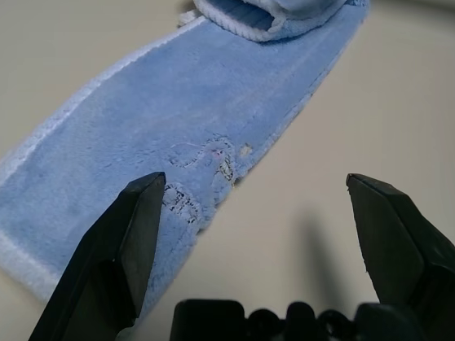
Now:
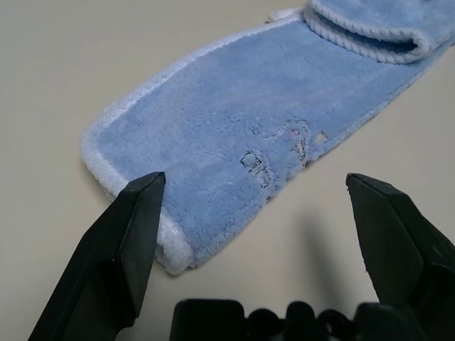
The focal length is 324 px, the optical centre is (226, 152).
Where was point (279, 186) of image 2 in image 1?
[209, 216]
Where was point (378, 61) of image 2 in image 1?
[294, 51]
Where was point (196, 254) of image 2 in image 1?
hidden
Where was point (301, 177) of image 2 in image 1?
[230, 198]
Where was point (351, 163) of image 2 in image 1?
[280, 173]
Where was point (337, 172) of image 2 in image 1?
[267, 186]
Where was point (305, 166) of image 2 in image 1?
[234, 185]
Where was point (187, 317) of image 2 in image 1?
on the gripper
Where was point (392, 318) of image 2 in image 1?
on the gripper
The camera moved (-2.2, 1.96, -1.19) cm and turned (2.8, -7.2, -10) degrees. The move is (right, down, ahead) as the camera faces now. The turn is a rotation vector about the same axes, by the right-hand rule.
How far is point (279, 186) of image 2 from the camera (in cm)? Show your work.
Match in image 1: (209, 216)
Lens distortion: small
Without the rotation = (209, 216) rotated by (-2.8, 7.2, 10) degrees = (237, 232)
Disparity in y = 232 - 186 = 46 px
Pixels from centre = 232 - 152 = 80 px
Depth = (focal length × move down - pixels from centre × move ahead) / disparity = (324 × 1.96 - 80 × (-1.19)) / 46 = (635.04 - (-95.2)) / 46 = 730.24 / 46 = 15.9 cm
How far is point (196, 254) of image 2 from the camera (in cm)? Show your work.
Match in image 1: hidden, so can't triangulate
Estimated depth ≈ 13.4 cm
